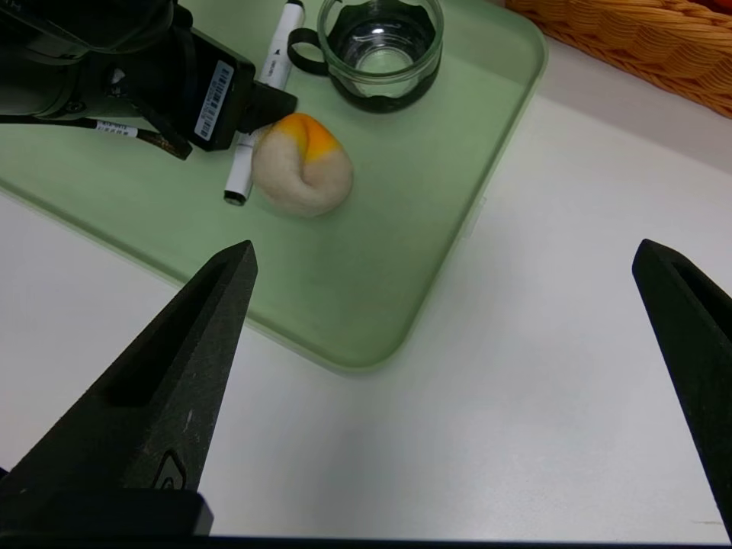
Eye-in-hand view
> I want to know how far the white marker at (x=276, y=69) is from the camera.
337 millimeters.
> If I'm looking through this camera, how far away is the white-and-orange bun at (x=303, y=165)?
292 millimeters.
> I'd like the distance from the camera to the green tray at (x=351, y=264).
314 millimeters.
> Can I get the width of the white-and-orange bun at (x=303, y=165)?
57 millimeters.
